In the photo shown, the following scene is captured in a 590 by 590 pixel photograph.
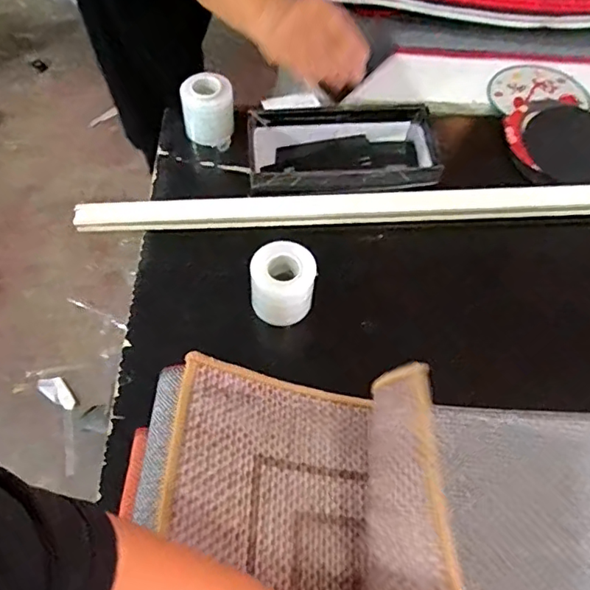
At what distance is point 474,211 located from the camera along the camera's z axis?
25.35 inches

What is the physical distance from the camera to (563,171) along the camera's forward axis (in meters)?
0.714

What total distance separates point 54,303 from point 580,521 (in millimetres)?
1337

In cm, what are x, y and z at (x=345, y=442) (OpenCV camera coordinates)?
(4.4, 12.9, 46.9)

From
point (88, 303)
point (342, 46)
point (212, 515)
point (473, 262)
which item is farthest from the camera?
point (88, 303)

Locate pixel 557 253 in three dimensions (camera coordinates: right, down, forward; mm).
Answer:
(301, -46, 645)

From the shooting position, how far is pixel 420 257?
0.636 meters

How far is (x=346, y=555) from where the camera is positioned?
1.375 feet

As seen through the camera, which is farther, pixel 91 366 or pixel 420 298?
pixel 91 366

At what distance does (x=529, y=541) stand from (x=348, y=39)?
0.495m

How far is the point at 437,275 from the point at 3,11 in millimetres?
2358

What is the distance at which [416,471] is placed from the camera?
1.203ft

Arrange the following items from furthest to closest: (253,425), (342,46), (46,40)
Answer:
(46,40) → (342,46) → (253,425)

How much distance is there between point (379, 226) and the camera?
2.122 feet

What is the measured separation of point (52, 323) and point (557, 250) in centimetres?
122.2

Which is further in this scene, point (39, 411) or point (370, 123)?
point (39, 411)

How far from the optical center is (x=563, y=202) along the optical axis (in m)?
0.645

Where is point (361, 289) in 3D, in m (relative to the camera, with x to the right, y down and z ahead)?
(0.076, -0.006, 0.634)

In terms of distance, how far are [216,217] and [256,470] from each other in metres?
0.311

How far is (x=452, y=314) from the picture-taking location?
0.633m

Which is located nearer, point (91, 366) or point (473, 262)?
point (473, 262)

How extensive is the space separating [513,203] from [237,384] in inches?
15.69

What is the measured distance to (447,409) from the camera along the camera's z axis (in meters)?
0.498
